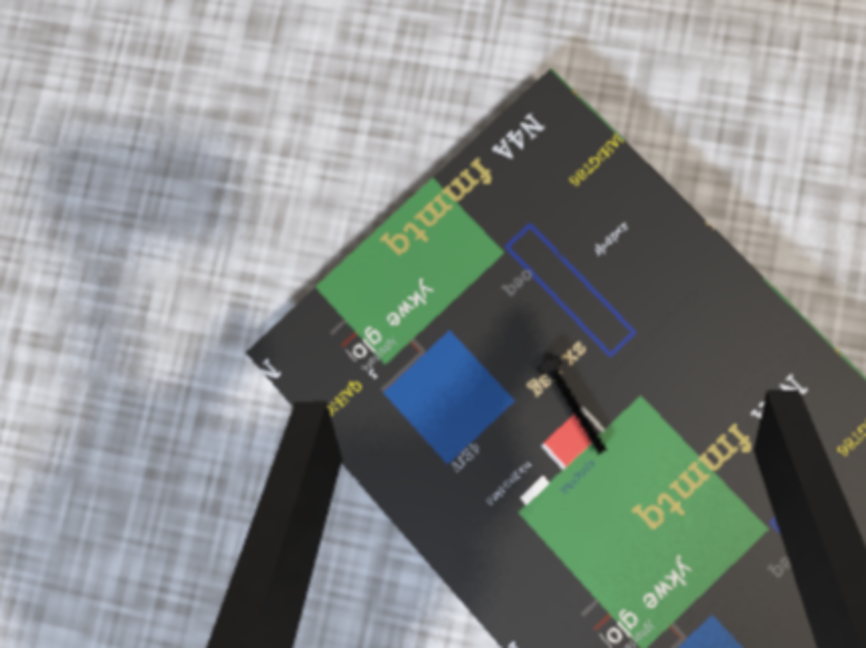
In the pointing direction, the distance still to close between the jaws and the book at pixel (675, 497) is 5.2 centimeters.
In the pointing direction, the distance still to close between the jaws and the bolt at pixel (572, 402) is 6.9 centimeters.
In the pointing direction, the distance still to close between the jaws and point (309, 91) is 16.5 centimeters.
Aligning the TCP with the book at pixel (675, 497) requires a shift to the right.
